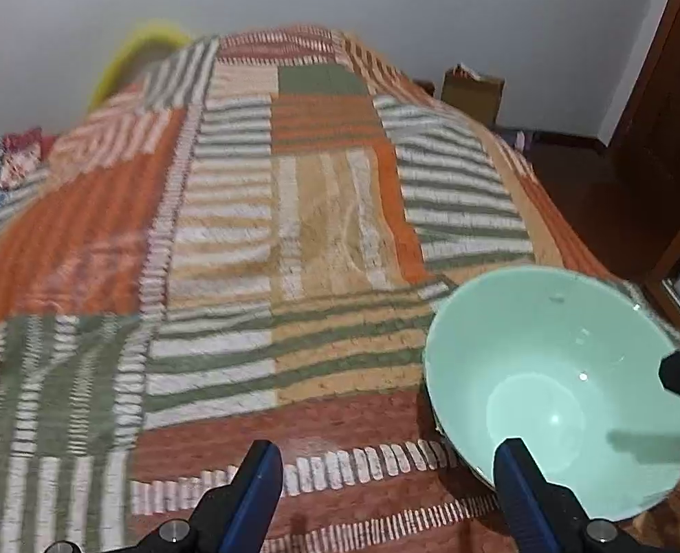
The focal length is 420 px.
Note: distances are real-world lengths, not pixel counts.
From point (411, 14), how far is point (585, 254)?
1314 mm

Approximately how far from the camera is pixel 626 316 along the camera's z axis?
0.657ft

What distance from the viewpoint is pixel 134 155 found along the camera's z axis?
0.376 m

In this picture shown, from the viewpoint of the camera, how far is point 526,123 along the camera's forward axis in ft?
5.919

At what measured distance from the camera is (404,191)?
0.368m

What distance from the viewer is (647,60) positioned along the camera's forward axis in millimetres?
1484

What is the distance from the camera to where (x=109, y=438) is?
18.9cm

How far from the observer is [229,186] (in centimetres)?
35.9

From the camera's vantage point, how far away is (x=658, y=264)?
1.099 m

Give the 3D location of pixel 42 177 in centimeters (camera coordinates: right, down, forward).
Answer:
(-37.4, -13.9, 42.5)

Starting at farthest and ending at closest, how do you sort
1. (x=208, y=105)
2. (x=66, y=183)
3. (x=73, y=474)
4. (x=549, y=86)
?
(x=549, y=86)
(x=208, y=105)
(x=66, y=183)
(x=73, y=474)

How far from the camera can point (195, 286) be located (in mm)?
291

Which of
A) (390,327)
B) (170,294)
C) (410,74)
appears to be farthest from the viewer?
(410,74)

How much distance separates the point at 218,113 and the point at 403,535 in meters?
0.442

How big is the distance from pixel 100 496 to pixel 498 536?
19.0 centimetres

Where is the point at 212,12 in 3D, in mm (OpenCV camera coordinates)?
(-434, -873, 1147)

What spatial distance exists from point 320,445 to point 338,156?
286 millimetres

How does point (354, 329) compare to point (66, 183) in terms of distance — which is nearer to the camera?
point (354, 329)

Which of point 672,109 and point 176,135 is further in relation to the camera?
point 672,109

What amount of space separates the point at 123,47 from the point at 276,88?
1051mm

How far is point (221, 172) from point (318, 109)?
0.149 metres

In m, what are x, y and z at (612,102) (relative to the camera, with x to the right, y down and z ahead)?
(1.394, -1.000, 1.777)

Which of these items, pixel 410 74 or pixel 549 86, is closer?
pixel 410 74
